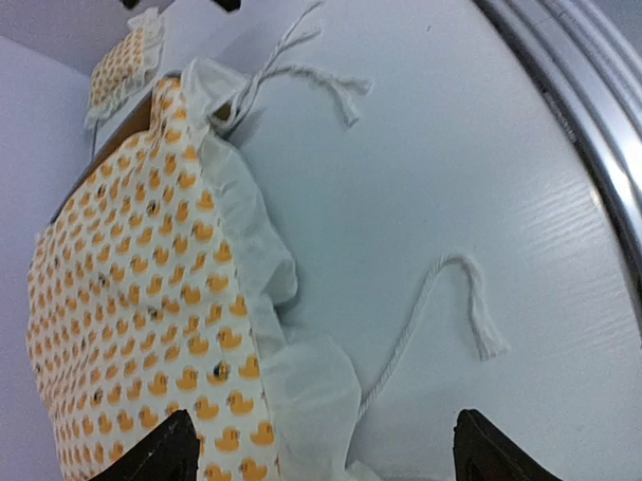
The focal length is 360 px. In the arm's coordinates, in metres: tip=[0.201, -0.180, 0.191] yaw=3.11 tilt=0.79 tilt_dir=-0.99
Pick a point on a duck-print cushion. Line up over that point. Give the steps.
Duck-print cushion: at (140, 327)
Going straight down, the gripper lands at: (454, 354)
Offset right in the picture ≈ -0.205 m
Offset up in the picture ≈ 0.018 m
Picture right, in the arm's axes = (cos(yaw), sin(yaw)) = (cos(3.11), sin(3.11)) = (-1.000, 0.032)
Picture up, in the arm's axes = (-sin(yaw), cos(yaw)) = (-0.032, -1.000)
Move = offset right × picture right + offset up × picture up = -0.205 × (-1.000, 0.032) + 0.018 × (-0.032, -1.000) = (0.204, -0.025) m
New position = tip + move = (0.201, -0.180) + (0.204, -0.025) = (0.405, -0.205) m
Distance to move = √(0.204² + (-0.025)²) = 0.206 m
Lined up before moving (within 0.02 m)? 0.206 ≥ 0.02, so no
